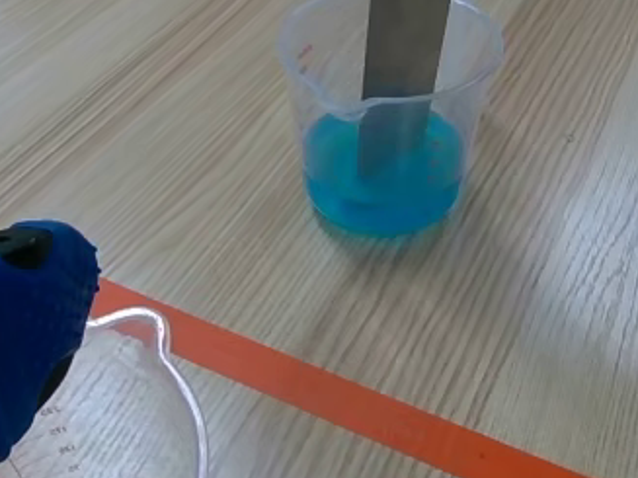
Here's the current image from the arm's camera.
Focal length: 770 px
point [24, 252] vs point [617, 305] closest - Point [24, 252].
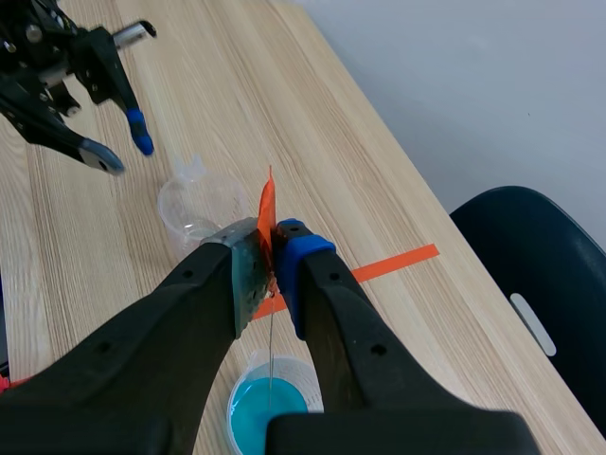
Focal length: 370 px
point [442, 94] vs point [298, 384] closest - Point [298, 384].
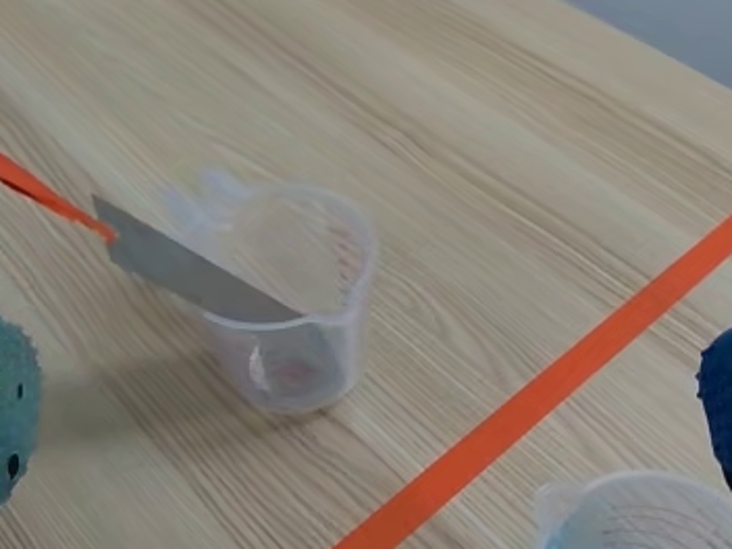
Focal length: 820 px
point [50, 140] vs point [706, 5] closest - Point [50, 140].
